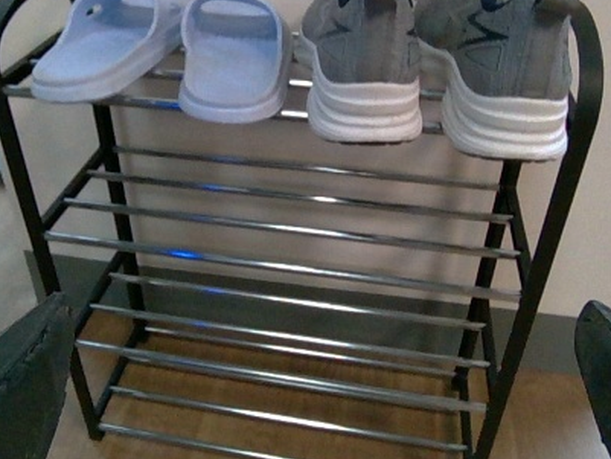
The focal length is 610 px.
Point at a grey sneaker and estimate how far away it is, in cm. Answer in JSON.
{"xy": [358, 38], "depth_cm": 40.7}
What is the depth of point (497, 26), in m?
0.380
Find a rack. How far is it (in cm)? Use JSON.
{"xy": [399, 359], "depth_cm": 85.2}
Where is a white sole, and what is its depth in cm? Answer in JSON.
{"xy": [348, 112], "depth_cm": 42.7}
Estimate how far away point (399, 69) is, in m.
0.413
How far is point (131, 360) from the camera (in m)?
0.886
